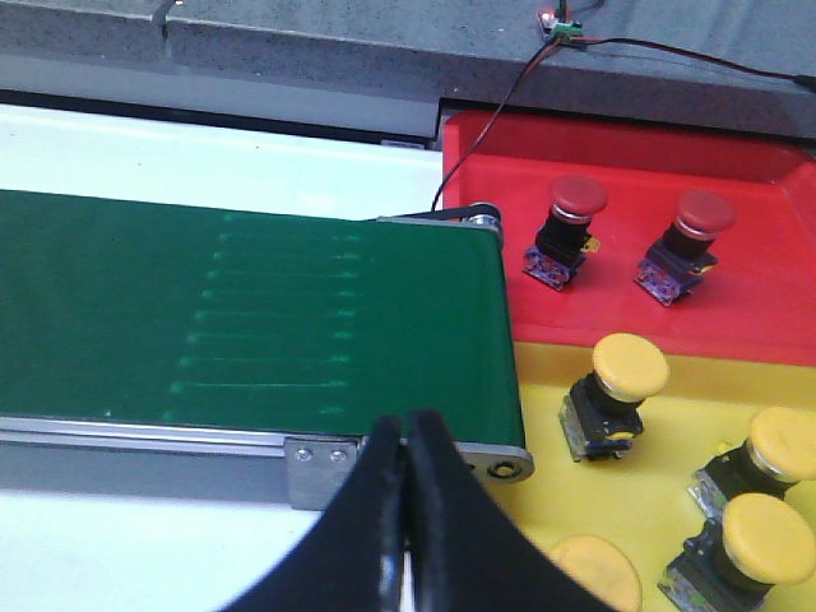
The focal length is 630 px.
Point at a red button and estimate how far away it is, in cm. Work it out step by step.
Pixel: (579, 196)
Edge pixels: (552, 195), (606, 195)
Apparent span = 606 − 552 = 54 px
Actual span ≈ 3.4 cm
Depth = focal length × actual span / apparent span = 630 × 3.4 / 54 = 39.7 cm
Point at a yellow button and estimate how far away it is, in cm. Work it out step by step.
Pixel: (769, 541)
Edge pixels: (769, 496), (769, 583)
Apparent span = 583 − 496 = 87 px
Actual span ≈ 3.6 cm
Depth = focal length × actual span / apparent span = 630 × 3.6 / 87 = 26.1 cm
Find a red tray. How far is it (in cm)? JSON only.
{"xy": [752, 311], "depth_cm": 45.2}
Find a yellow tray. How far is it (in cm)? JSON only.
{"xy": [633, 502], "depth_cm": 34.6}
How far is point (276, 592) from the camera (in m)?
0.064
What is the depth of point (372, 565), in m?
0.068
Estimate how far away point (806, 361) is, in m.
0.385
